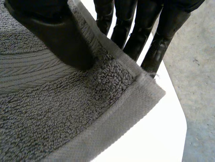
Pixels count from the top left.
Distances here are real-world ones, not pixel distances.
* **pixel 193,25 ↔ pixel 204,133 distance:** 42.8 cm
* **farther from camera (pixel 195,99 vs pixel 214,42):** pixel 195,99
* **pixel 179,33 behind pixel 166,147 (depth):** 16.6 cm
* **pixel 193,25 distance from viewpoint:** 46.2 cm
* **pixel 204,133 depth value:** 53.5 cm
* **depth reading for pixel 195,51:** 47.9 cm
